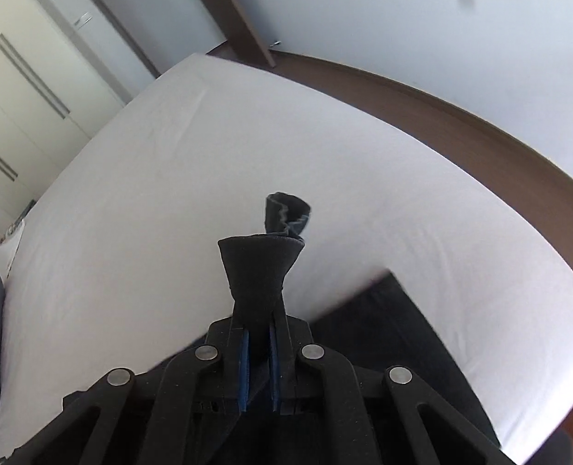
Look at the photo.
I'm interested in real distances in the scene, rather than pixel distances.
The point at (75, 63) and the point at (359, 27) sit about 2.17 m from each other.
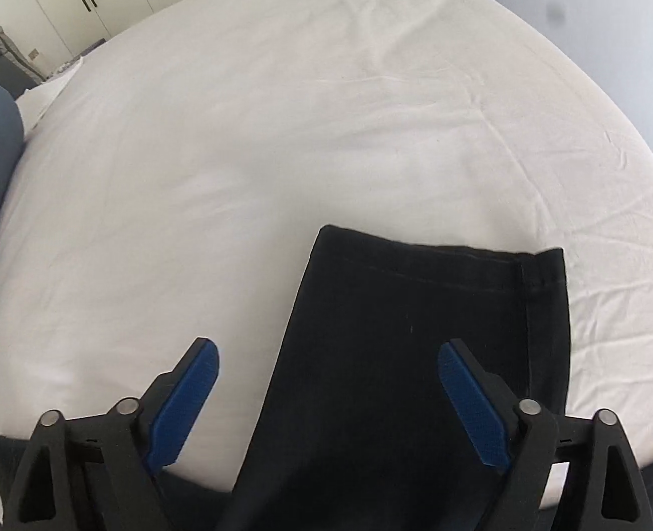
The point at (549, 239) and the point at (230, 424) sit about 0.36 m from each other.
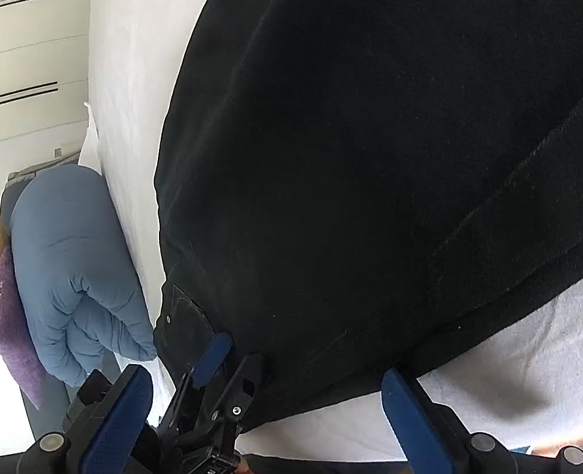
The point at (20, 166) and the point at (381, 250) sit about 3.07 m from each other.
